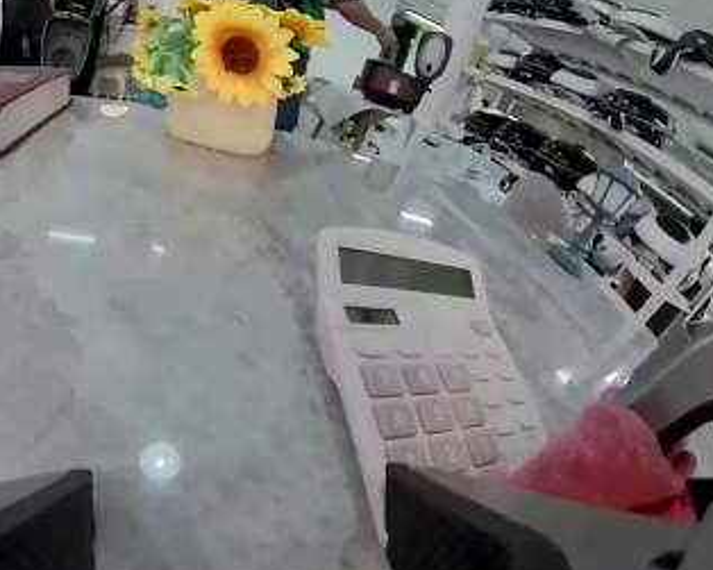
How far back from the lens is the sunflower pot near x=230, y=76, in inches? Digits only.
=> 10.9
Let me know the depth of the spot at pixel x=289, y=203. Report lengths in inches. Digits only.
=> 11.6
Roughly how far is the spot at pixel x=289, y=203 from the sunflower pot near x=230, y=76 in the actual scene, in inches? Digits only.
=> 5.2
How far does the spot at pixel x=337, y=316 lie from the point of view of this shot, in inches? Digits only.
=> 6.1
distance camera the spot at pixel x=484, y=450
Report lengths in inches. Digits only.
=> 5.7
